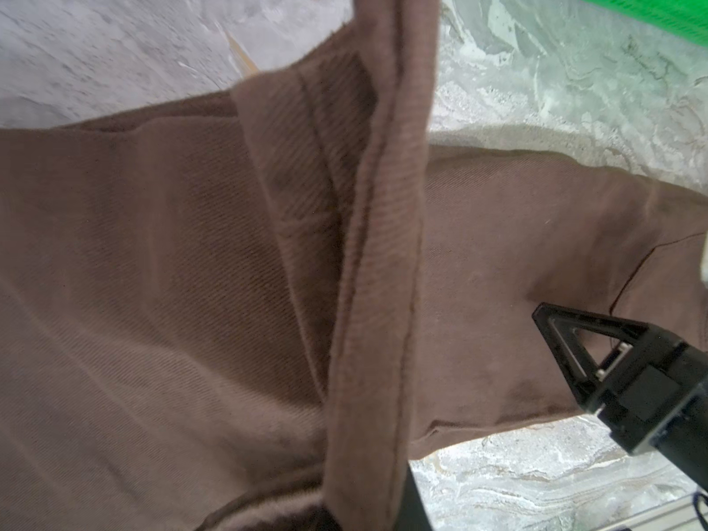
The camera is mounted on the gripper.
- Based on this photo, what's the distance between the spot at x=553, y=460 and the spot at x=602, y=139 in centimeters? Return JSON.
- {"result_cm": 31}
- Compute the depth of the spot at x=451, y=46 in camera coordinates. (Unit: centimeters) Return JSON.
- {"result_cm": 22}
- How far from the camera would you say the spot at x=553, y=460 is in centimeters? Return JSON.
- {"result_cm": 31}
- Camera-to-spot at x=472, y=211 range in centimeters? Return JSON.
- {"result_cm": 21}
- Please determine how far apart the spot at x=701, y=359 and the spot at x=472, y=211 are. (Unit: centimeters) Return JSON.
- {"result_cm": 15}
